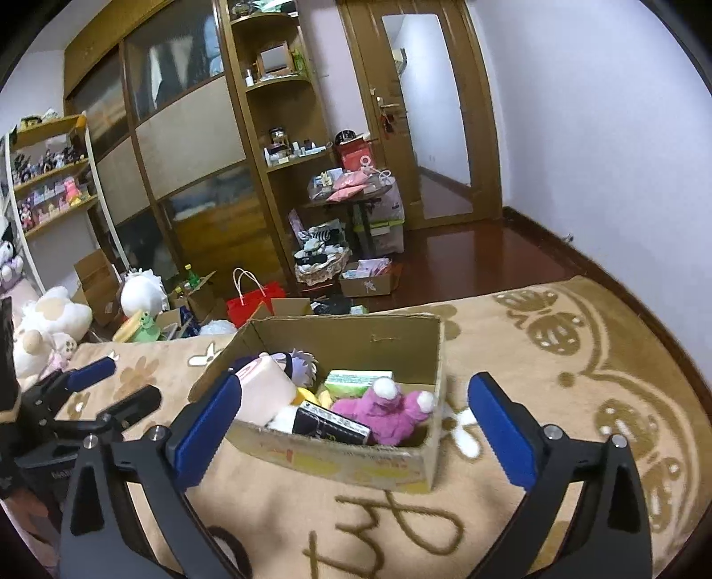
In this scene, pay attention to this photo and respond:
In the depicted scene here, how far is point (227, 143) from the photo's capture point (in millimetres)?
1060

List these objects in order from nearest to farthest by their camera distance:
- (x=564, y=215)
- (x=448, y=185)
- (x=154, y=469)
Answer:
(x=154, y=469)
(x=564, y=215)
(x=448, y=185)

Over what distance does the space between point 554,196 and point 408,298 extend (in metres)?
1.07

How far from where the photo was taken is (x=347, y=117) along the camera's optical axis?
58.91 inches

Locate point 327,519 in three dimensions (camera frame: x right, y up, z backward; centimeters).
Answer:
(-2.7, -21.6, -19.9)

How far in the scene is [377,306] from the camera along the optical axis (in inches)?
50.15

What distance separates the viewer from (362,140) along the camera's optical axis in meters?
1.45

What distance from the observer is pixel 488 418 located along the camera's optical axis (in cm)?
8.5

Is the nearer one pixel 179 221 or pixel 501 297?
pixel 501 297

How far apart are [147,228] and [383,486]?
6.197 feet

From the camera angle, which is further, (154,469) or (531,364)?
(531,364)

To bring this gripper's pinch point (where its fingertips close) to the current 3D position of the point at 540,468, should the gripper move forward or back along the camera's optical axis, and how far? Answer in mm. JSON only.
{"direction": "back", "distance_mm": 77}

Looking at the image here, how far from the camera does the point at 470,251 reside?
1.56 m

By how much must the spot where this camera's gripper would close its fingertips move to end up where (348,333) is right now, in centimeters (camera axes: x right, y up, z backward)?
(-0.9, -0.5, -17.1)

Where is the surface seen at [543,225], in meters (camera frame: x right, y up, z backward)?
(1.186, 0.445, -1.396)

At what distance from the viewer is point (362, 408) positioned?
0.22m

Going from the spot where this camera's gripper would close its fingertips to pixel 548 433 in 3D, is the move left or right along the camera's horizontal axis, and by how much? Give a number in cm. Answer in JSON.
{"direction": "right", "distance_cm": 5.8}

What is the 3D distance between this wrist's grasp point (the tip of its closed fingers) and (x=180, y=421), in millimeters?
84

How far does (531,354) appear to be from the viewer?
29.8 centimetres

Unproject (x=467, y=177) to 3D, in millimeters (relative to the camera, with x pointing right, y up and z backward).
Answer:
(816, 861, -1763)

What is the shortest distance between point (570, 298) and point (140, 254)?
2178 millimetres

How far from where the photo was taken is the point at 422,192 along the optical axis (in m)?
1.84

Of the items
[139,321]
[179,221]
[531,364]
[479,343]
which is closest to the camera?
[531,364]

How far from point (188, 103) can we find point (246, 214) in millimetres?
709

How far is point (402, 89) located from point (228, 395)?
1.98m

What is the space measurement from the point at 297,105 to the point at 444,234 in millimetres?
1270

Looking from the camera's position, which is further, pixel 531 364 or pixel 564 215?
pixel 564 215
